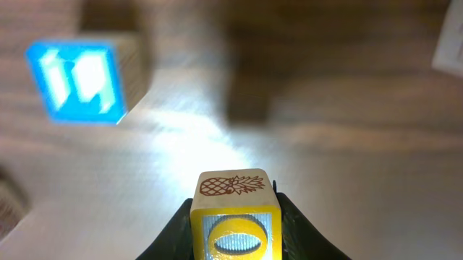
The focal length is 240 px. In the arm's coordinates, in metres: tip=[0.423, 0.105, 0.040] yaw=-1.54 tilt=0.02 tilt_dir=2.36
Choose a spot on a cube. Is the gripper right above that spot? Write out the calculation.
Cube: at (235, 213)
Spot straight below the gripper: (228, 215)
Error right in the picture ~ 0.002 m
Error up in the picture ~ 0.013 m
Picture right, in the arm's axes = (cos(yaw), sin(yaw)) = (cos(-1.54), sin(-1.54)) = (0.031, -1.000)
Picture up, in the arm's axes = (-sin(yaw), cos(yaw)) = (1.000, 0.031)
Move = error right * picture right + error up * picture up = 0.002 * (0.031, -1.000) + 0.013 * (1.000, 0.031) = (0.013, -0.002) m
New position = tip + move = (0.423, 0.105) + (0.013, -0.002) = (0.436, 0.103) m
Distance to move = sqrt(0.013**2 + (-0.002)**2) = 0.013 m
Lined up (within 0.02 m)? 0.013 < 0.02, so yes
